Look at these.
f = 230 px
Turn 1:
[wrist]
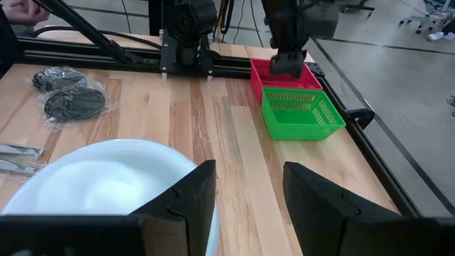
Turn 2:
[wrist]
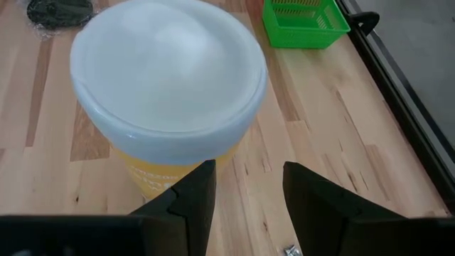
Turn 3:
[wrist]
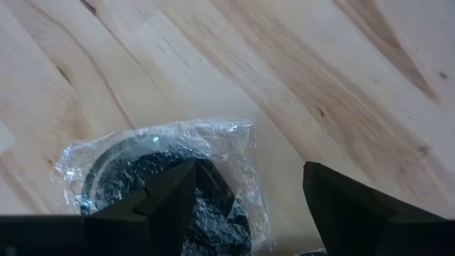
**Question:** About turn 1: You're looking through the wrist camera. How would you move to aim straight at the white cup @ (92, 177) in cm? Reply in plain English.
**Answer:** In the wrist camera view, aligning the jaws with the white cup @ (92, 177) takes a move of 8.7 centimeters to the left and 1.6 centimeters down.

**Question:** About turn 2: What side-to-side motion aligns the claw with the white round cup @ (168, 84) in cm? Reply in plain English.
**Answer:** Seen from the wrist camera, the white round cup @ (168, 84) is offset from the fingertips by 4.1 centimeters to the left.

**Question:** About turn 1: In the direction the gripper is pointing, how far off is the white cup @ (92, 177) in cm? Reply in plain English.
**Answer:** The approach-axis offset between the TCP and the white cup @ (92, 177) is 1.6 centimeters.

